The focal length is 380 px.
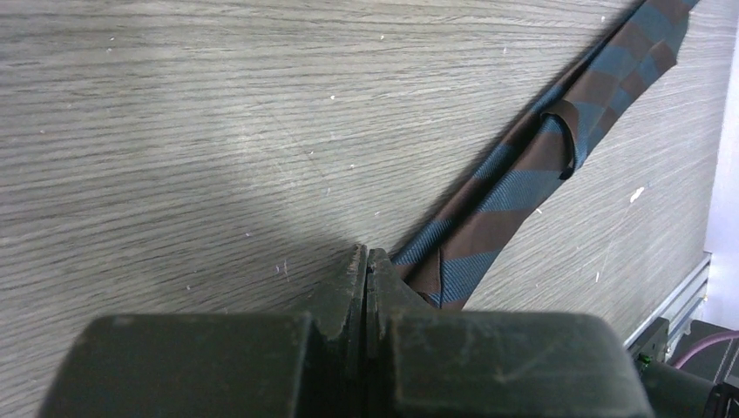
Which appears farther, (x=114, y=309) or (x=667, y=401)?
(x=667, y=401)

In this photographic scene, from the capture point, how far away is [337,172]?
0.126 m

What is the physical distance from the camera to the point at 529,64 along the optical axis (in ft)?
0.578

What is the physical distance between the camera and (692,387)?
1.100ft

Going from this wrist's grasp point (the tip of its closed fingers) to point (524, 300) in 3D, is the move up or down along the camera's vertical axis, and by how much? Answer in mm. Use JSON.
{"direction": "down", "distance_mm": 33}

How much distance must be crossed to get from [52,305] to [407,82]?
4.80 inches

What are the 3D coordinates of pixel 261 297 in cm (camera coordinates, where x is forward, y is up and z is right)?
(11.8, -2.7, -3.4)

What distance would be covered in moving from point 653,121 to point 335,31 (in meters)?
0.288

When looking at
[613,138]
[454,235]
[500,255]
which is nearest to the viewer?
[454,235]

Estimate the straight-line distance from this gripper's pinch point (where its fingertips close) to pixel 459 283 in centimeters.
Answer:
4.8

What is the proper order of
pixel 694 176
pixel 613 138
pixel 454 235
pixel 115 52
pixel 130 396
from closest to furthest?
1. pixel 130 396
2. pixel 115 52
3. pixel 454 235
4. pixel 613 138
5. pixel 694 176

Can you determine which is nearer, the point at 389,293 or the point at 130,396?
the point at 130,396

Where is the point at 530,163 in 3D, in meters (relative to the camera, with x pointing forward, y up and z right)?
(0.181, 0.023, 0.078)

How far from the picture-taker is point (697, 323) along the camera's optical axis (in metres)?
0.498

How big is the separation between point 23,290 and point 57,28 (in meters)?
0.058

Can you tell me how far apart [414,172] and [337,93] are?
1.74 inches

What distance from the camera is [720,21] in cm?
33.9

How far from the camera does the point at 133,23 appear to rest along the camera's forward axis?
0.282 feet

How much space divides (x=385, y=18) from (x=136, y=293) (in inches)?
4.42

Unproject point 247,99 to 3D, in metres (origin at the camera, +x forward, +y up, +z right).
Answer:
(0.104, 0.031, -0.034)

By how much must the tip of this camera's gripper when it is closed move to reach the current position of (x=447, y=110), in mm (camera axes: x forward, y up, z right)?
(1, 58, 34)

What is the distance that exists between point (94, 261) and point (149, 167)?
0.026m

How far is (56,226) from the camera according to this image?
8.5cm

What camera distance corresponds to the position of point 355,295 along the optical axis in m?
0.095

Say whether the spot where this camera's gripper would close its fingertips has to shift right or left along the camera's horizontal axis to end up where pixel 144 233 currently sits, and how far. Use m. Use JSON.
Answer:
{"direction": "left", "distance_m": 0.055}

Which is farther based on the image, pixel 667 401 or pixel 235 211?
pixel 667 401

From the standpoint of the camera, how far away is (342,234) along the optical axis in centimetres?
13.2
